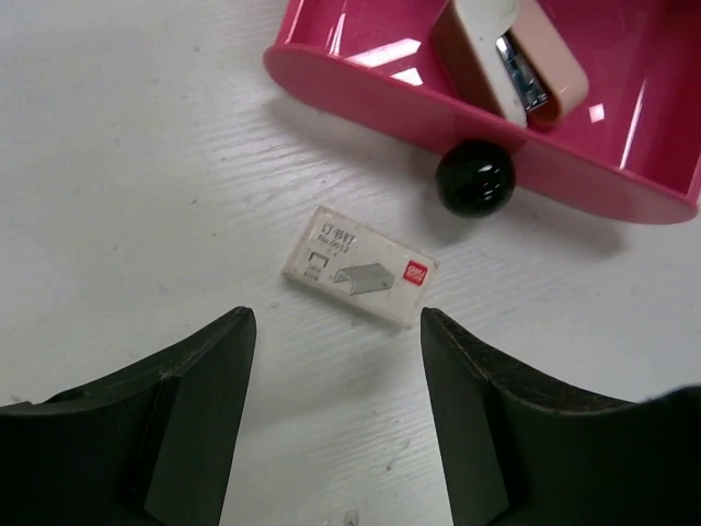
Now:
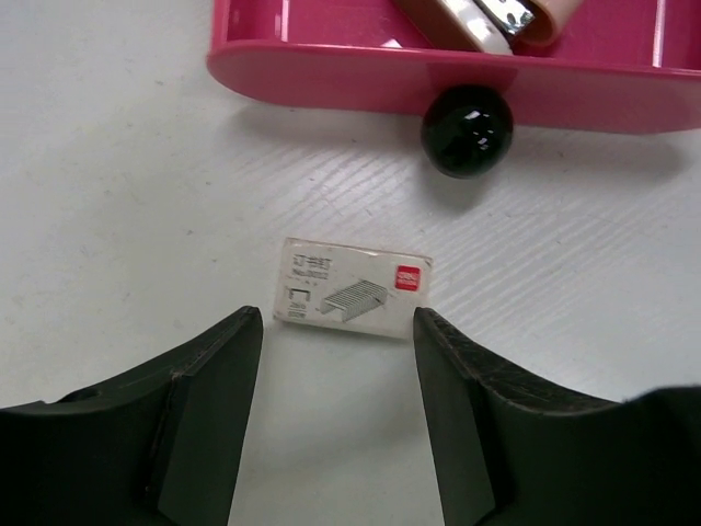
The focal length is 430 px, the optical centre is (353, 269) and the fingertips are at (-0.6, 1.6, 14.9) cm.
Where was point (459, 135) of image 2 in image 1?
[470, 181]
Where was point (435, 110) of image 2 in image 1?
[454, 154]
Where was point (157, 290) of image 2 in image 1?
[148, 250]
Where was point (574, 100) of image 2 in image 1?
[557, 176]
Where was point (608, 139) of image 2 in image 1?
[572, 213]
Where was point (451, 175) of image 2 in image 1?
[451, 211]
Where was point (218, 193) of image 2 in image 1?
[231, 171]
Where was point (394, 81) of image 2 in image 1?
[422, 119]
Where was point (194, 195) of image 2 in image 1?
[206, 166]
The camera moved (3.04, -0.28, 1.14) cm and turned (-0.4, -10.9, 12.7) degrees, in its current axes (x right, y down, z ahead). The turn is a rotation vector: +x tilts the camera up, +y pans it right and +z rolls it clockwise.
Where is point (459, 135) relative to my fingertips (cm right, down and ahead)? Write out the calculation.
In image 1: (470, 181)
Lens distortion: small
With the camera's turn undone = (470, 181) rotated by (0.4, 10.9, -12.7) degrees = (538, 137)
Disparity in x = 538 - 459 = 79 px
Pixels from centre = 538 - 353 = 185 px
Depth = (focal length * move right - pixels from centre * move ahead) / disparity = (430 * 3.04 - 185 * 1.14) / 79 = (1307.2 - 210.9) / 79 = 1096.3 / 79 = 13.9 cm
Right of the camera = (x - centre x) * depth / focal length = (459 - 353) * 13.9 / 430 = 3.4 cm
Down from the camera = (y - centre y) * depth / focal length = (135 - 269) * 13.9 / 430 = -4.3 cm
Offset = (right, down, depth) - fingertips = (3.4, -4.3, 13.9) - (-0.6, 1.6, 14.9) = (4.0, -5.9, -1.0) cm
Between the fingers? no
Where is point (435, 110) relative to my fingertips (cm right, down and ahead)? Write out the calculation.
In image 1: (454, 154)
Lens distortion: small
With the camera's turn undone = (454, 154) rotated by (0.4, 10.9, -12.7) degrees = (514, 114)
Disparity in x = 514 - 435 = 79 px
Pixels from centre = 514 - 353 = 161 px
Depth = (focal length * move right - pixels from centre * move ahead) / disparity = (430 * 3.04 - 161 * 1.14) / 79 = (1307.2 - 183.54) / 79 = 1123.66 / 79 = 14.2 cm
Right of the camera = (x - centre x) * depth / focal length = (435 - 353) * 14.2 / 430 = 2.7 cm
Down from the camera = (y - centre y) * depth / focal length = (110 - 269) * 14.2 / 430 = -5.3 cm
Offset = (right, down, depth) - fingertips = (2.7, -5.3, 14.2) - (-0.6, 1.6, 14.9) = (3.3, -6.9, -0.7) cm
Between the fingers? no
